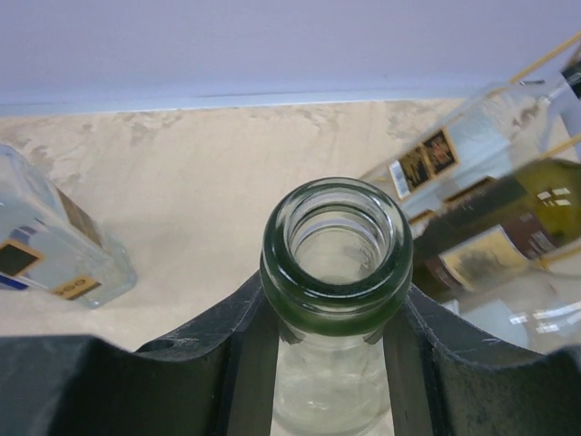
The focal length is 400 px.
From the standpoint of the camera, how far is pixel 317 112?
546 millimetres

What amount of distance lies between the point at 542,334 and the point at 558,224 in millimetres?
82

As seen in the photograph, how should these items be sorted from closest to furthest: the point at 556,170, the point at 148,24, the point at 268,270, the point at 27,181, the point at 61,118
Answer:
the point at 268,270 → the point at 556,170 → the point at 27,181 → the point at 148,24 → the point at 61,118

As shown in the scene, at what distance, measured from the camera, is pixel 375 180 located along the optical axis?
41.2 cm

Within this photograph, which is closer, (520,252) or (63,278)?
(520,252)

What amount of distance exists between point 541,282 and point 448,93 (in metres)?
0.294

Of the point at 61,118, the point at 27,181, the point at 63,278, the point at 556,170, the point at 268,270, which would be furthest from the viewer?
the point at 61,118

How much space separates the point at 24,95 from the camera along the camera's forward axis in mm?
581

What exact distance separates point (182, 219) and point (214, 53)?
0.732ft

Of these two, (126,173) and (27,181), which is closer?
(27,181)

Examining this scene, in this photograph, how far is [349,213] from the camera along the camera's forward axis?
10.9 cm

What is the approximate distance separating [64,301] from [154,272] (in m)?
0.098

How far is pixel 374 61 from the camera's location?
53.7cm

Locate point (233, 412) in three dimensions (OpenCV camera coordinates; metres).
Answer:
(-0.010, 0.035, 0.071)

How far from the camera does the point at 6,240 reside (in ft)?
0.986

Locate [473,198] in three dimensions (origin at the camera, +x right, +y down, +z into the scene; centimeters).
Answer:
(15.6, -1.7, 32.2)

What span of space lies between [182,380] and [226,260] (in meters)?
0.409

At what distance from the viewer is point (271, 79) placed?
56.6 centimetres

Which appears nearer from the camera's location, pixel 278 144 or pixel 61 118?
pixel 278 144

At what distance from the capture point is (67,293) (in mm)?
397

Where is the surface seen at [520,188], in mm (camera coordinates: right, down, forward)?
(179, -23, 288)

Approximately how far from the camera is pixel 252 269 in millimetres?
450

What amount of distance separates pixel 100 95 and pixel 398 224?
586 mm
